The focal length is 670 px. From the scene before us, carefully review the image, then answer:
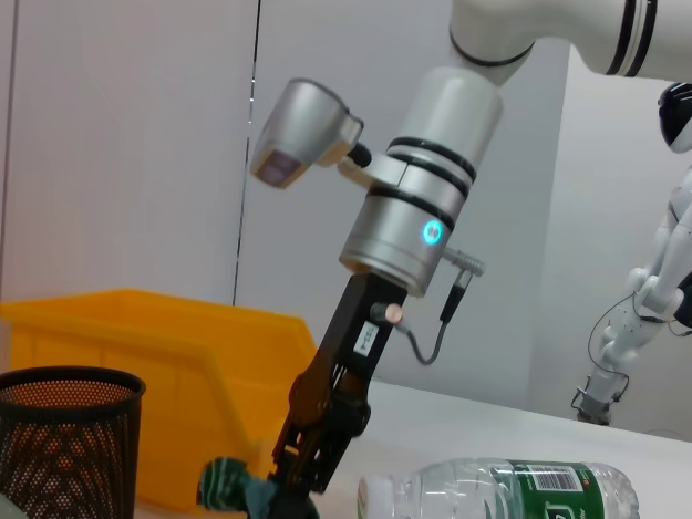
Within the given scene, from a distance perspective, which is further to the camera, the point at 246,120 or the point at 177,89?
the point at 246,120

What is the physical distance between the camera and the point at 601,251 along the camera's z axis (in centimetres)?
206.3

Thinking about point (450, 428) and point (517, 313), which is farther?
point (517, 313)

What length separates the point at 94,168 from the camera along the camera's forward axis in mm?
628

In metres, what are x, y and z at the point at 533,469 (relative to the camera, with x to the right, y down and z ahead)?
(0.119, 0.134, 0.434)

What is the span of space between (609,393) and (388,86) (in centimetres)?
121.4

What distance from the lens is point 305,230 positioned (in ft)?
2.90

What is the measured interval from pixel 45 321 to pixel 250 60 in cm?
51.9

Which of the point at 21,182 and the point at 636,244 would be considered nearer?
the point at 21,182

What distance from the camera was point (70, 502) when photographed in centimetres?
33.8

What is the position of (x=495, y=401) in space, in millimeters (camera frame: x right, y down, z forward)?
(184, 175, 835)

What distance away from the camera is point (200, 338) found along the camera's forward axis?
57.8 cm

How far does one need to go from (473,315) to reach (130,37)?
499 millimetres

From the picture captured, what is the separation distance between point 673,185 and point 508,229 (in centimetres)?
143.1

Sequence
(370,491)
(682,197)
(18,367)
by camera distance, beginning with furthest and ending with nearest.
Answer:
(682,197) → (18,367) → (370,491)

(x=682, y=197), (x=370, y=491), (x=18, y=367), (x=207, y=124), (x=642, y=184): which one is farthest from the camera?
(x=642, y=184)

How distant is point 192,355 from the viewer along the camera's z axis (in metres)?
0.43

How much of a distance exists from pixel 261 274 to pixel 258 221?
7.1 cm

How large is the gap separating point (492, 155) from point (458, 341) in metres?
0.23

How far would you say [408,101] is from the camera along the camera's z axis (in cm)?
84.8

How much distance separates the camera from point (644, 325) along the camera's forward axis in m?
1.67

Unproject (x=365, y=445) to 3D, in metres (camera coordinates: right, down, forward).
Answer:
(0.018, 0.168, 0.608)

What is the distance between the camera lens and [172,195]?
751mm
